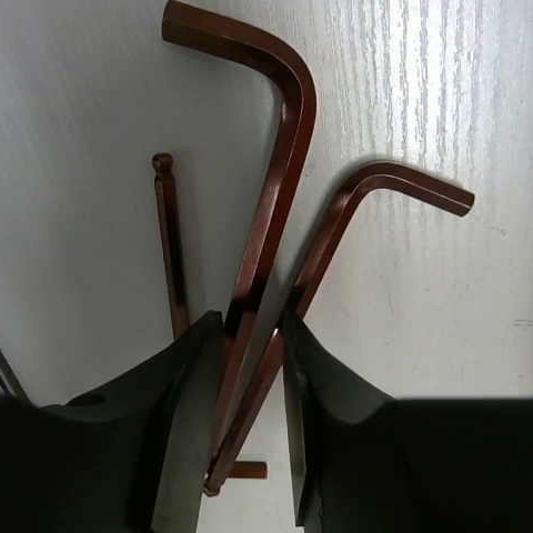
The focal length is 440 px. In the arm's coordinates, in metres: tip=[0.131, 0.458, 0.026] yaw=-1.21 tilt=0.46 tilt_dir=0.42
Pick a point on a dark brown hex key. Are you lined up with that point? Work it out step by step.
Dark brown hex key: pixel (382, 174)
Spot straight below the gripper: (253, 312)
Offset right in the image ≈ 0.040 m
Offset up in the image ≈ 0.050 m
Image right, in the arm's axes = (cos(yaw), sin(yaw)) = (cos(-1.21), sin(-1.21)) = (0.353, -0.936)
Image up, in the arm's axes = (-sin(yaw), cos(yaw)) = (0.936, 0.353)
Move = offset right · image right + offset up · image up = 0.040 · (0.353, -0.936) + 0.050 · (0.936, 0.353) = (0.061, -0.020) m
New position = tip + move = (0.131, 0.458) + (0.061, -0.020) = (0.192, 0.438) m
Length of the move = √(0.061² + (-0.020)²) = 0.064 m
Lined up (within 0.02 m)? 0.064 ≥ 0.02, so no
